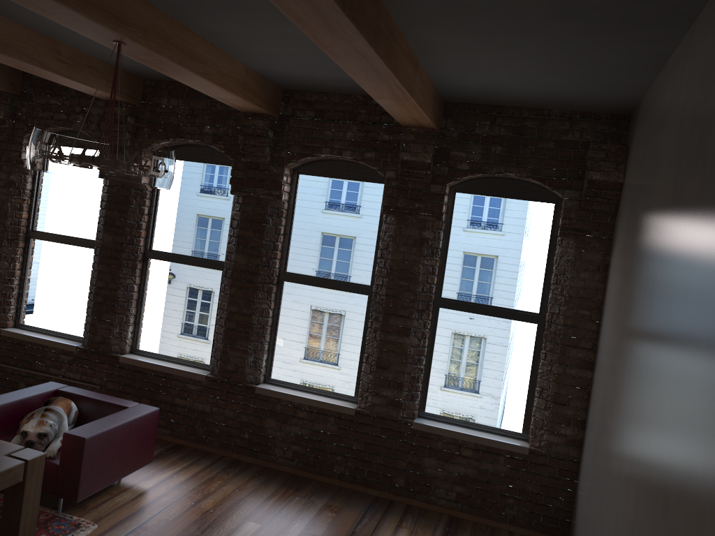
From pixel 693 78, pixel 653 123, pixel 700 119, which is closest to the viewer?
pixel 700 119

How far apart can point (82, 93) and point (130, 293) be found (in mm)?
2053

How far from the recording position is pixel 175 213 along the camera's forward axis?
613cm

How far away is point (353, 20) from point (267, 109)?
8.89ft

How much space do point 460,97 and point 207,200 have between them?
2.64 m

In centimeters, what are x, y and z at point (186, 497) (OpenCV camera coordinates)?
(-131, 199, 476)

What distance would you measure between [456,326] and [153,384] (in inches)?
116

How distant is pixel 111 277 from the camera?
6087 millimetres

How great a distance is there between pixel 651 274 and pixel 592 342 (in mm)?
1992

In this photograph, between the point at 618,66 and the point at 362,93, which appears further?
the point at 362,93

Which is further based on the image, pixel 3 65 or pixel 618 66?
pixel 3 65

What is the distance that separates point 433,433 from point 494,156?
7.69ft

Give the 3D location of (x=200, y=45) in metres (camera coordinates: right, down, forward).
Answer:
(-1.07, -1.33, 4.22)

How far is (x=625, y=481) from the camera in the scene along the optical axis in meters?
2.92

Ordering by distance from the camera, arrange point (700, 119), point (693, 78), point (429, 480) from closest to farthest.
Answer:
1. point (700, 119)
2. point (693, 78)
3. point (429, 480)

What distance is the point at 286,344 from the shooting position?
574 cm

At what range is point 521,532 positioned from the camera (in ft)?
16.2

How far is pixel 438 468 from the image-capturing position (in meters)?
5.15

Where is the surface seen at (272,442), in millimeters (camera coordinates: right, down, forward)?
(-764, 1827, 5573)

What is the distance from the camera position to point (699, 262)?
216 centimetres

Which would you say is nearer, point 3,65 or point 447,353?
point 447,353

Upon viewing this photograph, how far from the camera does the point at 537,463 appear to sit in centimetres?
494

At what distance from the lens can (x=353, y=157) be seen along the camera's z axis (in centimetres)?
538
